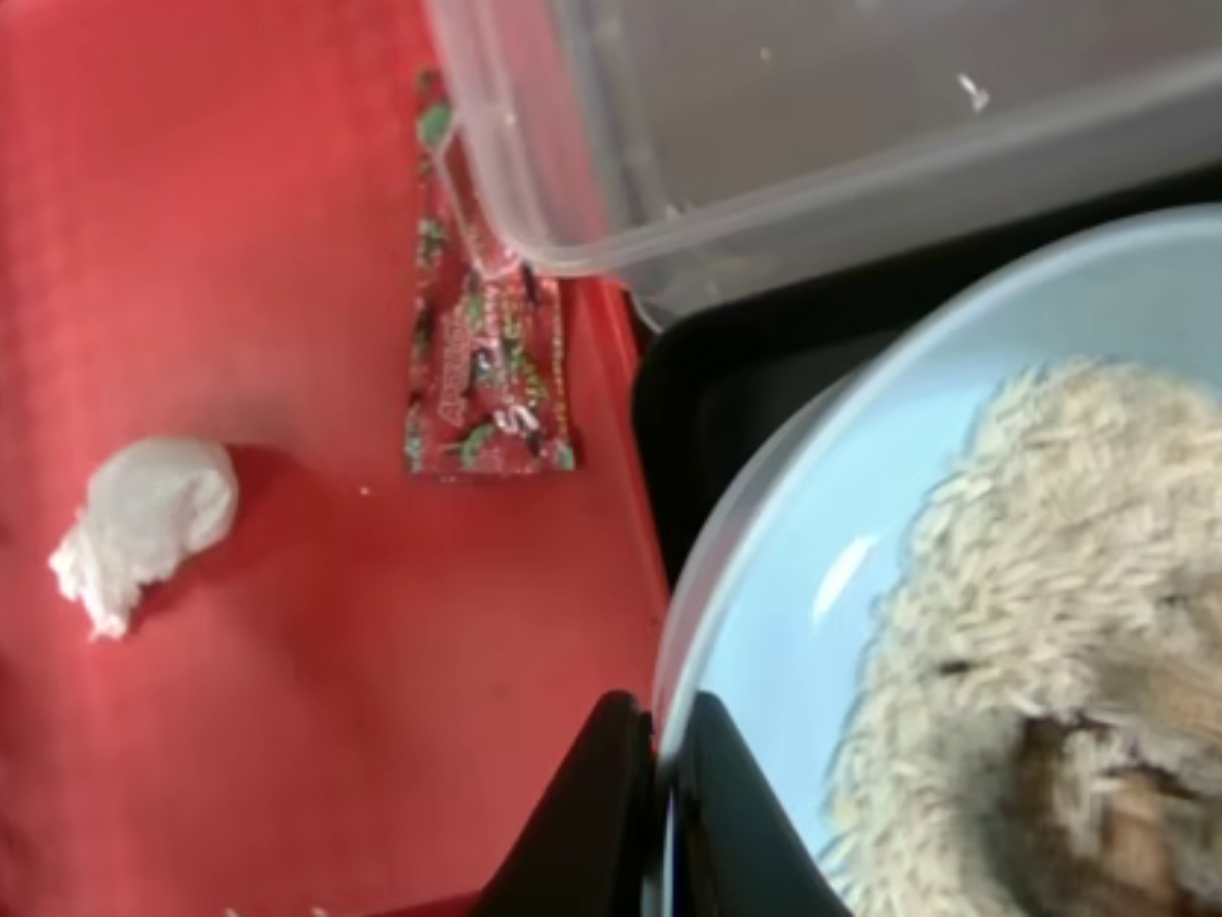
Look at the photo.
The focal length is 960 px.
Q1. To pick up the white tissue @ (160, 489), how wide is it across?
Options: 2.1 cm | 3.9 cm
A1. 3.9 cm

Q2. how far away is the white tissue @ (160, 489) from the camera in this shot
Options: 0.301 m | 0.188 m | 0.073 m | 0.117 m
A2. 0.301 m

